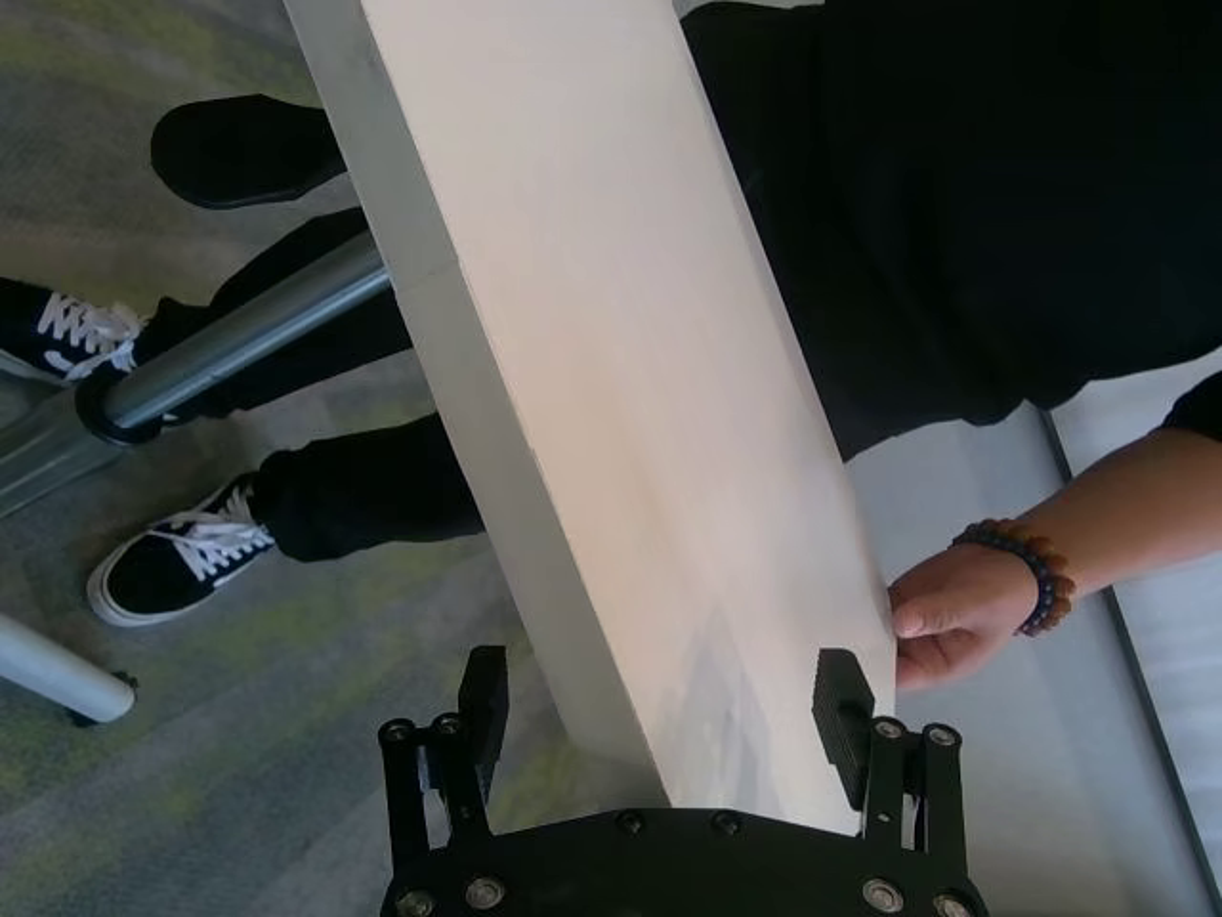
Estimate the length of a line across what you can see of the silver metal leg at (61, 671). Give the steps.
Actual size ≈ 4.5 cm
Edges: (49, 697), (70, 652)
Size in the image = √((70 - 49)² + (697 - 652)²) = 50 px
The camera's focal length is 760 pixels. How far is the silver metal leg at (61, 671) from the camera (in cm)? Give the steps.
Distance from the camera = focal length × actual size / size in the image = 760 × 4.5 / 50 = 68.4 cm
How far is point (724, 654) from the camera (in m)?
0.199
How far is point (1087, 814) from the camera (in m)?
1.305
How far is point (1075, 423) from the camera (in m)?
1.192
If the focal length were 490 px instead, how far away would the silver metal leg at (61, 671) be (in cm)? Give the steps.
Distance from the camera = focal length × actual size / size in the image = 490 × 4.5 / 50 = 44.1 cm
